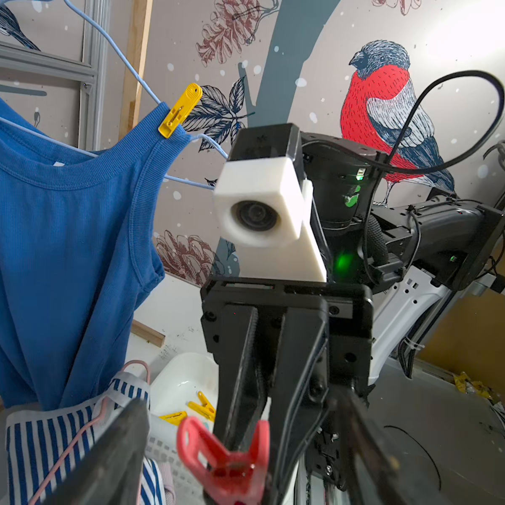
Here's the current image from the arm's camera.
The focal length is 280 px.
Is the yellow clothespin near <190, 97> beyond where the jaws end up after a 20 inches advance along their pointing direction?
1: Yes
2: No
2: No
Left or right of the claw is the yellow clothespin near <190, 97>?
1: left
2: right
1: left
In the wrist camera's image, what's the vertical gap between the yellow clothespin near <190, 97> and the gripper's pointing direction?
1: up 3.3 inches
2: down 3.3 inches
1: up 3.3 inches
